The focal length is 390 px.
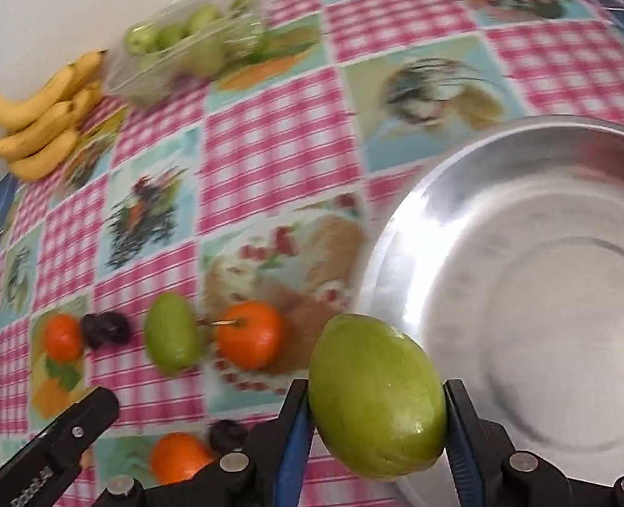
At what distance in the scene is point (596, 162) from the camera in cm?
16.8

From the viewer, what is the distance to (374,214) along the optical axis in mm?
221

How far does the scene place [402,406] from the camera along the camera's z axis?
0.300 ft

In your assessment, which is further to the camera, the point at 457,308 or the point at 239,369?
the point at 239,369

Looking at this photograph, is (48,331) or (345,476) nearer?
(345,476)

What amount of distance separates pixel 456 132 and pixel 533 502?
21.9 centimetres

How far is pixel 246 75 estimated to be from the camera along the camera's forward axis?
1.075 feet

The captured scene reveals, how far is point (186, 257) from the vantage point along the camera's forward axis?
10.38 inches

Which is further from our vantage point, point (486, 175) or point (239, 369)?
point (239, 369)

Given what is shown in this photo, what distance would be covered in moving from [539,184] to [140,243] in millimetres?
288

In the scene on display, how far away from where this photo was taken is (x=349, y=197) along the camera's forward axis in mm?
232

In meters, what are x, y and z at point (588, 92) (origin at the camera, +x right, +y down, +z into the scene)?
(0.187, -0.122, 0.202)

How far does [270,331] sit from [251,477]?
12.0 centimetres

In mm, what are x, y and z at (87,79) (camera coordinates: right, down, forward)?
(-315, -242, 422)

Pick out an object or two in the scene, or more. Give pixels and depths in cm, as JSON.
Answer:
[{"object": "smooth green fruit", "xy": [379, 397], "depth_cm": 9.3}]

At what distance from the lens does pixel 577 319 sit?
156mm

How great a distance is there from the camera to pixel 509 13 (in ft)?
0.830

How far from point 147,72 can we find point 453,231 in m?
0.312
